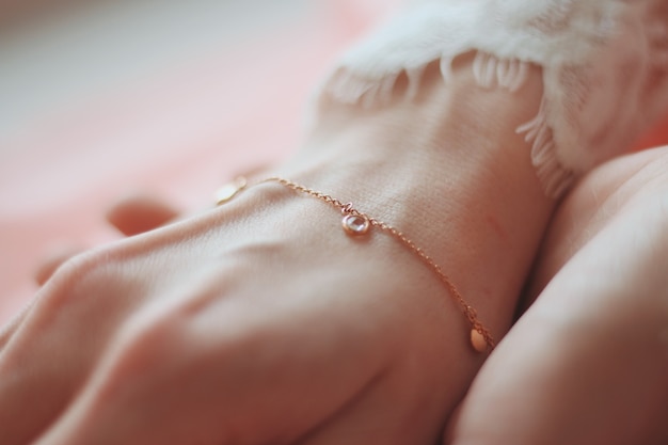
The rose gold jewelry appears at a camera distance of 240 mm.
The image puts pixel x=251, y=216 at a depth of 246 mm.
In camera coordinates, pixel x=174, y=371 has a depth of 210 mm.
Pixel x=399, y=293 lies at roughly 229 mm from the camera.
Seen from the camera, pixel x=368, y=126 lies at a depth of 277 mm.
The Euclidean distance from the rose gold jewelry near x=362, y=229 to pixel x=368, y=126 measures 45 mm.
